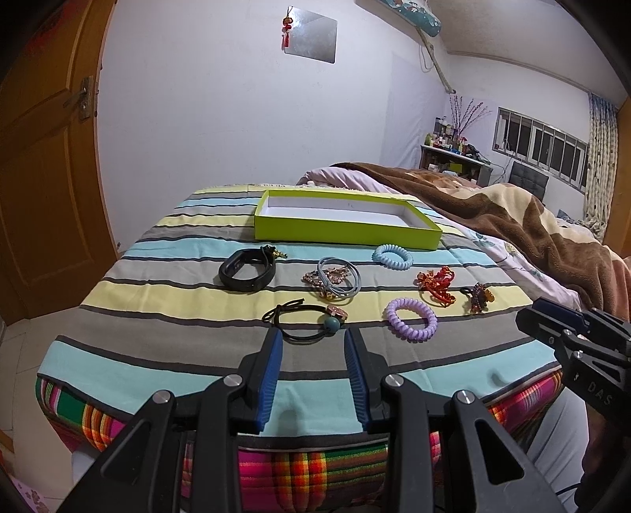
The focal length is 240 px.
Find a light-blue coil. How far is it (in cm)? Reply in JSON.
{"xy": [392, 257], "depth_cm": 31.6}
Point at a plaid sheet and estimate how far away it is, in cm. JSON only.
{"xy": [315, 469], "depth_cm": 10.3}
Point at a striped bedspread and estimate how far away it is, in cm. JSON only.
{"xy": [165, 284], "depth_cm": 22.6}
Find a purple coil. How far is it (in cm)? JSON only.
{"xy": [412, 319], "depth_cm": 21.6}
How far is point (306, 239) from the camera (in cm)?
32.7
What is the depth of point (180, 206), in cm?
43.4
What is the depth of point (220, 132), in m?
1.13
